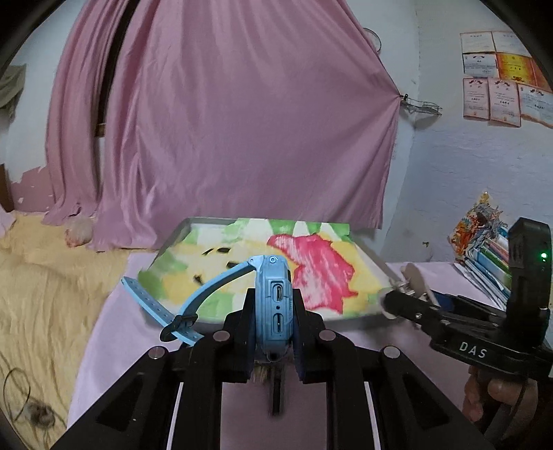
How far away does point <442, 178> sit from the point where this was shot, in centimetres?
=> It's about 92.1 centimetres away.
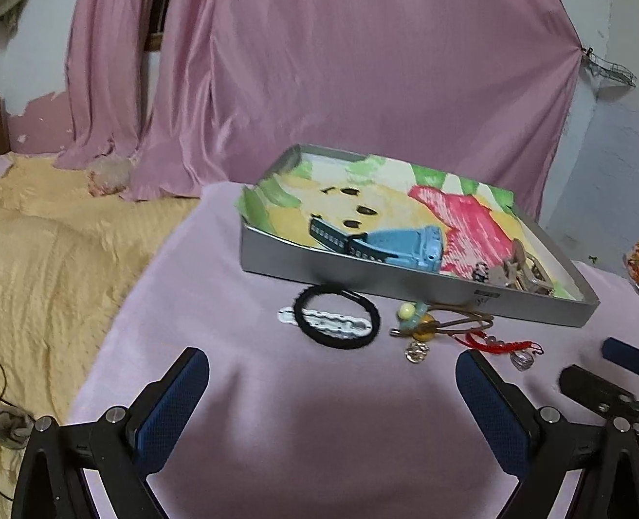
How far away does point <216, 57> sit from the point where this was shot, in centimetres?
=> It's about 74.4 centimetres away.
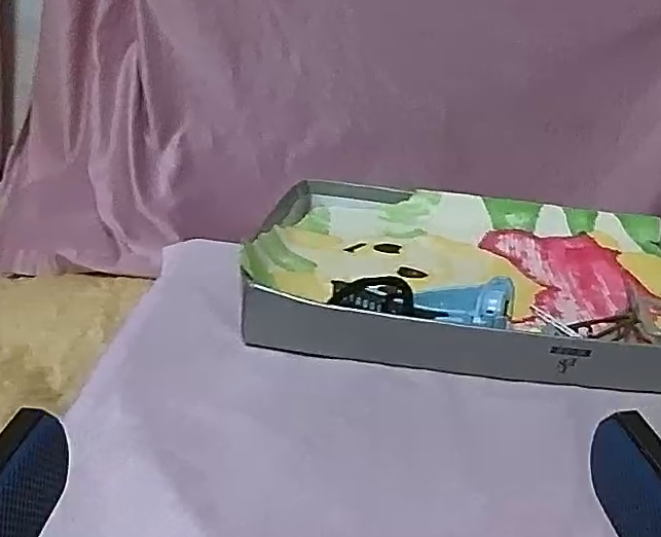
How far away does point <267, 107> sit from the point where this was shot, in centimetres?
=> It's about 109.8 centimetres away.
